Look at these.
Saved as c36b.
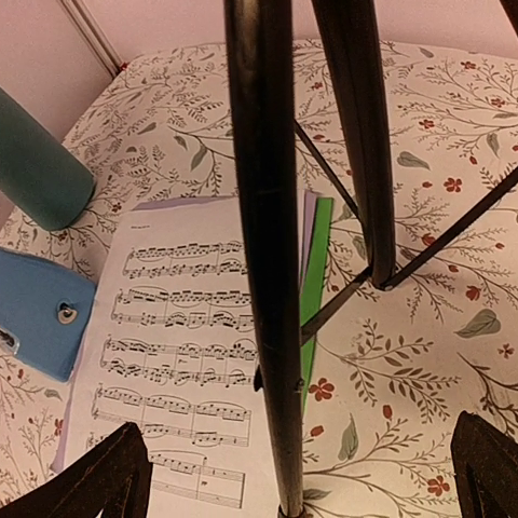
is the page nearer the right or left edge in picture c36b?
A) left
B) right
A) left

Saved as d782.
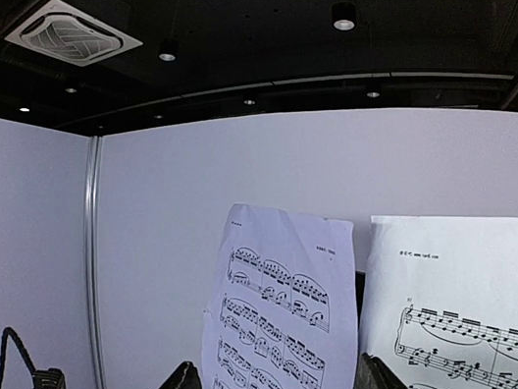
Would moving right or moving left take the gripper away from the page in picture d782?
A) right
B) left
B) left

